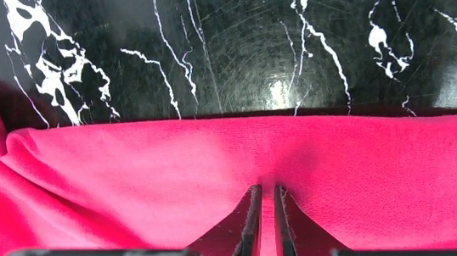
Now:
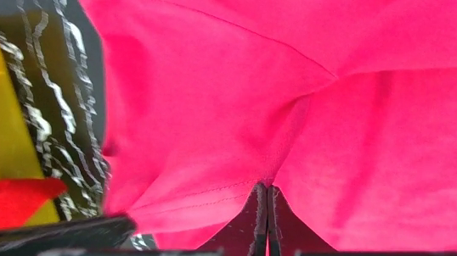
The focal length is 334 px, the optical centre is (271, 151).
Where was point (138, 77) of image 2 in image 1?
out of view
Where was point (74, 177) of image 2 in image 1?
out of view
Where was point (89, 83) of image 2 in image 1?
out of view
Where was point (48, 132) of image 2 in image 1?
out of view
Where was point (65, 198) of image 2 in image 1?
out of view
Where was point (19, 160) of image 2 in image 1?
out of view
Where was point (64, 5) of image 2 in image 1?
out of view
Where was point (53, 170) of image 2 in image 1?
out of view
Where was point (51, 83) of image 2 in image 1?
out of view
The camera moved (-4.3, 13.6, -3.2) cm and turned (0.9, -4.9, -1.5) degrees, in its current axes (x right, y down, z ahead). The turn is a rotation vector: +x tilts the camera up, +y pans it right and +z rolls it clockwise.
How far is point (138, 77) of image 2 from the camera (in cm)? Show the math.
Match in image 1: out of view, so can't triangulate
Depth by eye ≈ 27.2 cm
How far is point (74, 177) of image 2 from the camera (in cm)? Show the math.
Match in image 1: out of view, so can't triangulate
Depth by eye ≈ 37.9 cm
